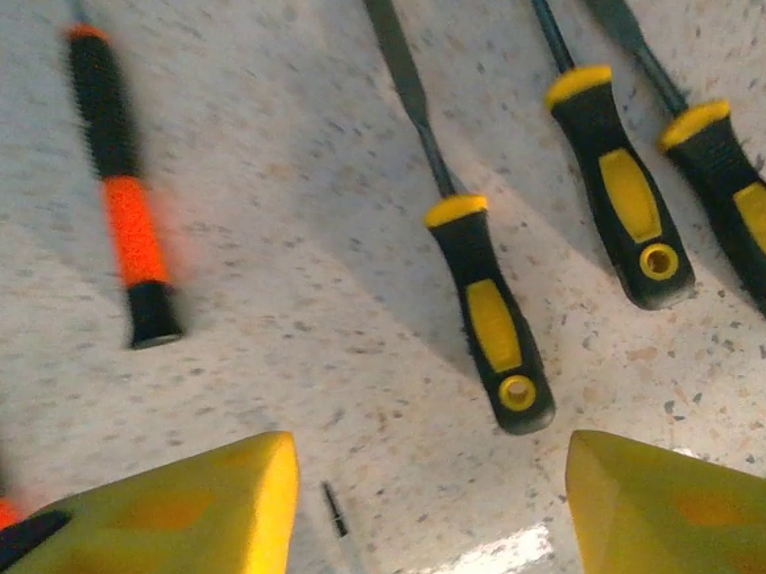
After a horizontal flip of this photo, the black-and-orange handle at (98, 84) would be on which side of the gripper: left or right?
right
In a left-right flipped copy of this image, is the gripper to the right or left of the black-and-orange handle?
left
